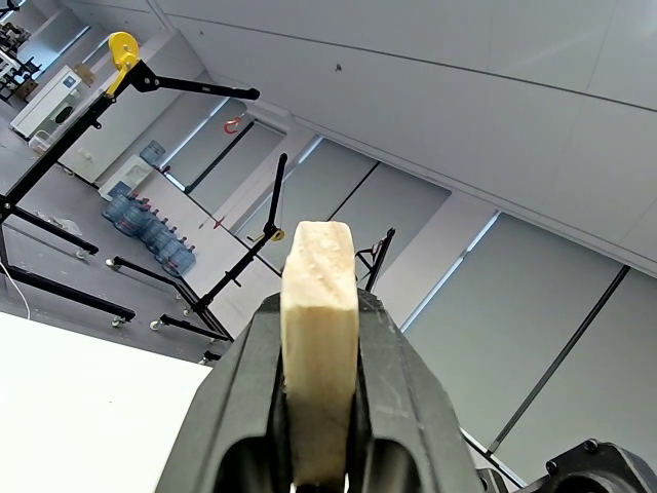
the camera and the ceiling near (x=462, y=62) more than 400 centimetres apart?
no

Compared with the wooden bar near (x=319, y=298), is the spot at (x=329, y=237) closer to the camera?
no

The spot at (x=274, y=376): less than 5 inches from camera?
yes

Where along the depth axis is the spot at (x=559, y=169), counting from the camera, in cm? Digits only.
202

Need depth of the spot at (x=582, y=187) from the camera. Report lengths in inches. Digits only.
79

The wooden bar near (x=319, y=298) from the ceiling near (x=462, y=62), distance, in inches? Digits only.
95

